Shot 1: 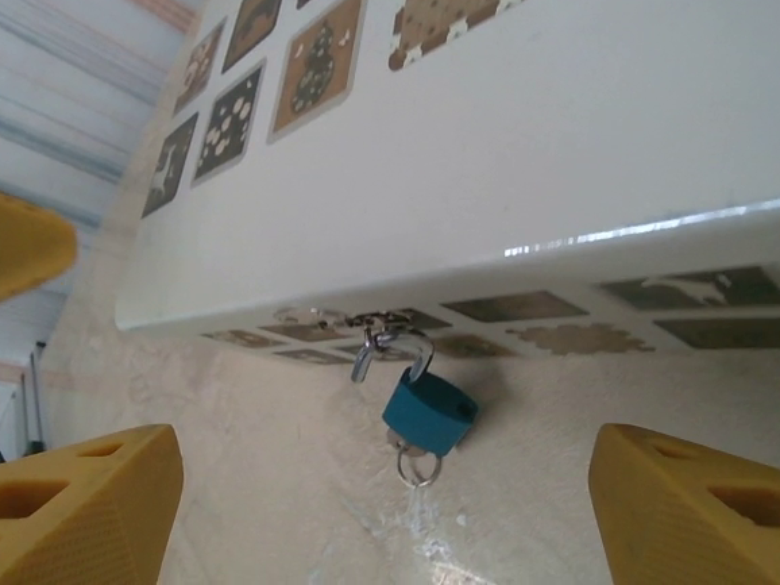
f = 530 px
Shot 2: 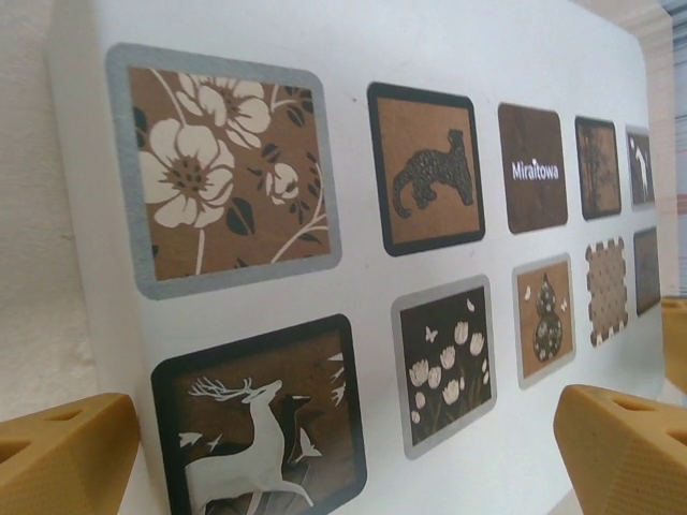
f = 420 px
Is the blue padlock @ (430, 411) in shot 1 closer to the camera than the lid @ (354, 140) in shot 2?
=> no
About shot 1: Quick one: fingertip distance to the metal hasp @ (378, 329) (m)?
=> 0.046
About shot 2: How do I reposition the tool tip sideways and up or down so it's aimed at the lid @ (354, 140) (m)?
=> right 0.002; up 0.054
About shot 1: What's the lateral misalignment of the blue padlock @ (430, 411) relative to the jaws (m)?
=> right 0.013
